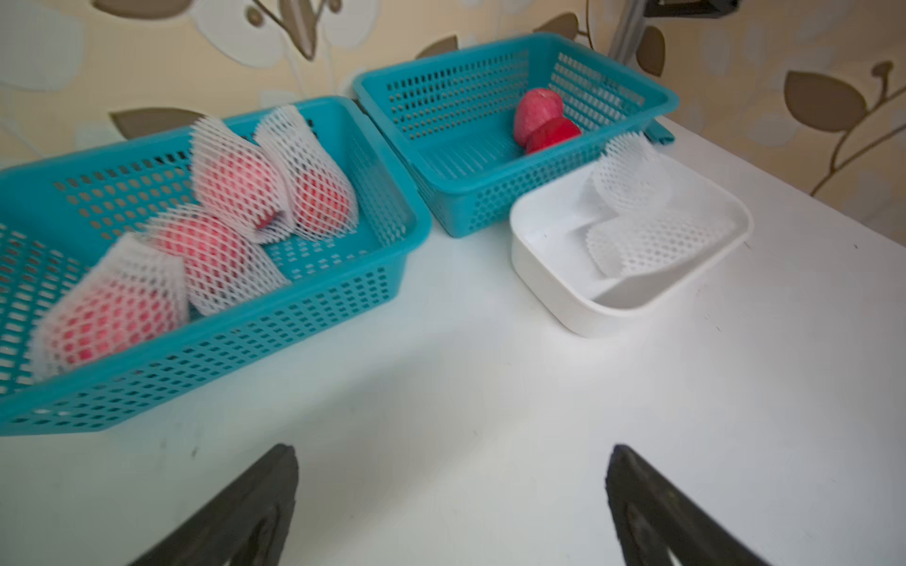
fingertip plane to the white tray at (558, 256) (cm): 29
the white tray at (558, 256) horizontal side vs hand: right
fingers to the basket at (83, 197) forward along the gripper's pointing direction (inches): 10
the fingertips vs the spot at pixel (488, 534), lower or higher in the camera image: higher
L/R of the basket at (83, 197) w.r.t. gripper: left
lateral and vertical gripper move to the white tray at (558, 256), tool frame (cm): 13 right, then 6 down
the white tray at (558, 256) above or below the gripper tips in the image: above
